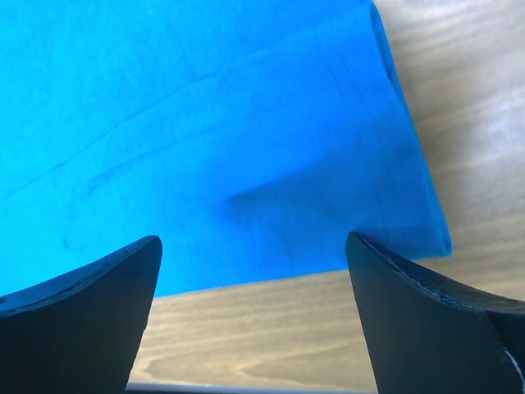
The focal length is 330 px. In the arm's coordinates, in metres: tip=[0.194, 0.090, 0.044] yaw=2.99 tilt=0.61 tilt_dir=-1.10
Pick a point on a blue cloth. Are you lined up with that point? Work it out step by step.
Blue cloth: pixel (239, 130)
Where the gripper would land if lowered vertically: (268, 223)
Offset right in the image ≈ -0.012 m
Offset up in the image ≈ 0.047 m
Image right, in the arm's axes = (cos(yaw), sin(yaw)) = (cos(2.99), sin(2.99)) = (-0.989, 0.151)
Image up, in the arm's axes = (-sin(yaw), cos(yaw)) = (-0.151, -0.989)
Move = offset right × image right + offset up × image up = -0.012 × (-0.989, 0.151) + 0.047 × (-0.151, -0.989) = (0.005, -0.048) m
New position = tip + move = (0.194, 0.090) + (0.005, -0.048) = (0.199, 0.042) m
Distance to move = √(0.005² + (-0.048)²) = 0.048 m
Lined up (within 0.02 m)? 0.048 ≥ 0.02, so no
